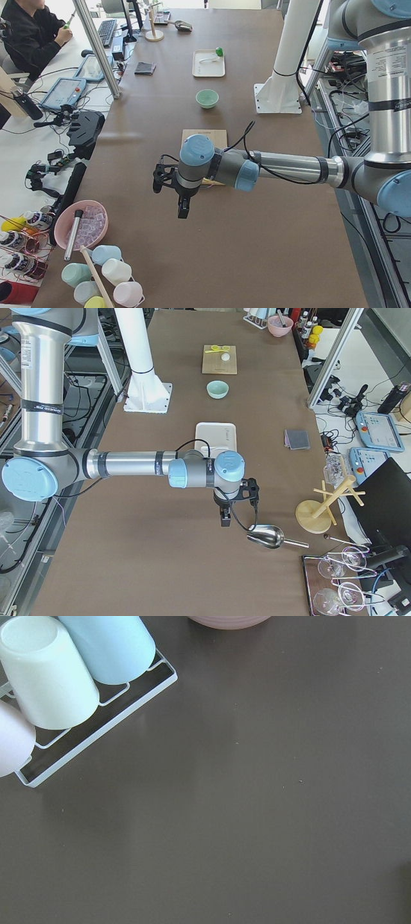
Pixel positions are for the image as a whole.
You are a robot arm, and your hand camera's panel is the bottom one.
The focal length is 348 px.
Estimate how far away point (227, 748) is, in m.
0.428
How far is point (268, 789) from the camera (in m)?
0.417
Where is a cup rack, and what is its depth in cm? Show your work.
Pixel: (101, 729)
Endpoints: (15, 773), (166, 658)
Size in the image = √((166 - 15)² + (773 - 658)²) = 190 px
Real size ≈ 23.0 cm
Distance from the camera = focal length × real size / size in the image = 348 × 23.0 / 190 = 42.1 cm
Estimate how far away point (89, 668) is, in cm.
34.1
